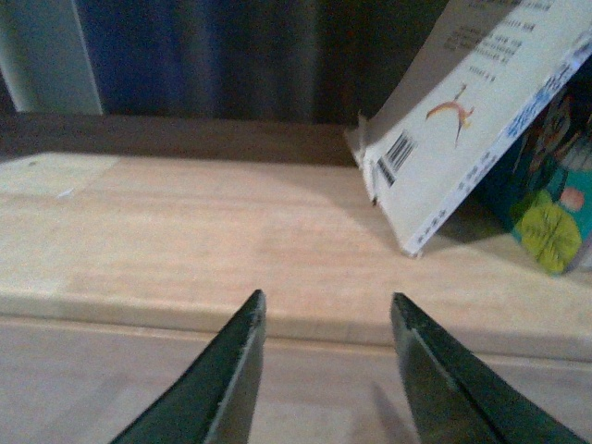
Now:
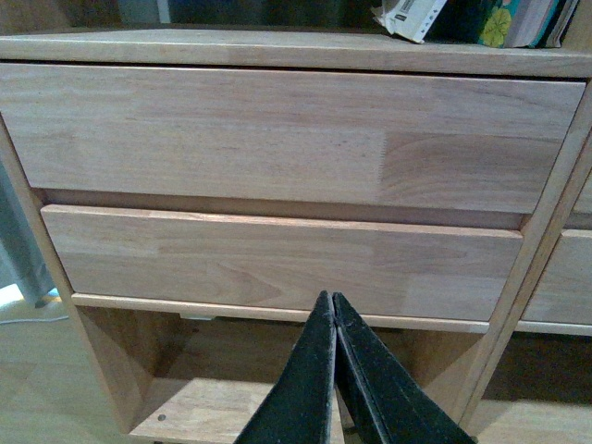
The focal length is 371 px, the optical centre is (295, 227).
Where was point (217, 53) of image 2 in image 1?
[39, 307]
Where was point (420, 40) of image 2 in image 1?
[416, 251]
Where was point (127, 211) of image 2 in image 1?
out of view
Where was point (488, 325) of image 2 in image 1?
out of view
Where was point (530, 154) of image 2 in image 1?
out of view
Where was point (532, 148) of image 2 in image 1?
out of view
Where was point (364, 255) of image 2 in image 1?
out of view
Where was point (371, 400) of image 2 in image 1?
on the gripper
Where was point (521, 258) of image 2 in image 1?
out of view
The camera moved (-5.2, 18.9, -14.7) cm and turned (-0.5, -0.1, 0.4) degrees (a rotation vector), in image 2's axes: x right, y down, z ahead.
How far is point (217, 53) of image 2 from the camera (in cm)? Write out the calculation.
In image 1: (39, 307)
Lens distortion: small
With the camera's turn undone = (39, 307) rotated by (0.5, 0.1, -0.4) degrees = (41, 305)
Disparity in y = 305 - 53 = 252 px
Pixels from centre = 305 - 227 = 78 px
Depth = (focal length * move down - pixels from centre * move ahead) / disparity = (371 * 18.9 - 78 * (-14.7)) / 252 = (7011.9 - (-1146.6)) / 252 = 8158.5 / 252 = 32.4 cm
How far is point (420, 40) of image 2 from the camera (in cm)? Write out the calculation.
In image 1: (416, 251)
Lens distortion: small
With the camera's turn undone = (416, 251) rotated by (0.5, 0.1, -0.4) degrees = (417, 247)
Disparity in y = 247 - 40 = 207 px
Pixels from centre = 247 - 227 = 20 px
Depth = (focal length * move down - pixels from centre * move ahead) / disparity = (371 * 18.9 - 20 * (-14.7)) / 207 = (7011.9 - (-294)) / 207 = 7305.9 / 207 = 35.3 cm
